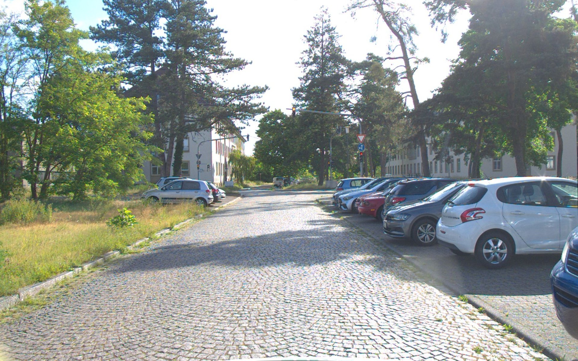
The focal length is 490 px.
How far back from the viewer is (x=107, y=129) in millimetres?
24435

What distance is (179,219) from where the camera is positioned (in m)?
17.6

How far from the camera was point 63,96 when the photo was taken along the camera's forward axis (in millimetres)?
22617

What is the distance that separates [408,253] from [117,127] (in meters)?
17.4

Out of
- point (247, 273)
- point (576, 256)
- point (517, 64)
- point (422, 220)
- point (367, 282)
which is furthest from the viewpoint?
point (517, 64)

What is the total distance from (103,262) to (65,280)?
1620 millimetres

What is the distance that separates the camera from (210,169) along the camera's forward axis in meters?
74.5

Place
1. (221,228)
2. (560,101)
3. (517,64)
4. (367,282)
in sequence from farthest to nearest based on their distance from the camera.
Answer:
(560,101)
(517,64)
(221,228)
(367,282)

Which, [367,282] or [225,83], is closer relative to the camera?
[367,282]

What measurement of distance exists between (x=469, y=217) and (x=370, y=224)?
8135 mm

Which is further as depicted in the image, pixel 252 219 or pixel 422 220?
pixel 252 219

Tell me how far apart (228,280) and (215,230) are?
771cm

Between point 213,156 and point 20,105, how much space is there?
4881 centimetres

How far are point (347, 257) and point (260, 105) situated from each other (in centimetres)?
3631

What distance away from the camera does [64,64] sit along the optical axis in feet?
86.4

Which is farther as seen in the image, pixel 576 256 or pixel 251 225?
pixel 251 225

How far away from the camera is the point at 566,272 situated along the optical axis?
167 inches

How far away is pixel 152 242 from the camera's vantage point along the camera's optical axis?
42.4ft

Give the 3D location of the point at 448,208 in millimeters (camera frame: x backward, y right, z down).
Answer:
(-9140, 2916, 561)

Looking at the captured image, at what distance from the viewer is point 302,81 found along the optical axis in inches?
2843

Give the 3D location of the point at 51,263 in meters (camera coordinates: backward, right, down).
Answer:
(-8.17, -4.07, 1.39)

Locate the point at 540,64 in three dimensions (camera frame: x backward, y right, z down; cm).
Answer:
(-2535, 1287, -561)

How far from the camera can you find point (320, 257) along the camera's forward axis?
9.53m
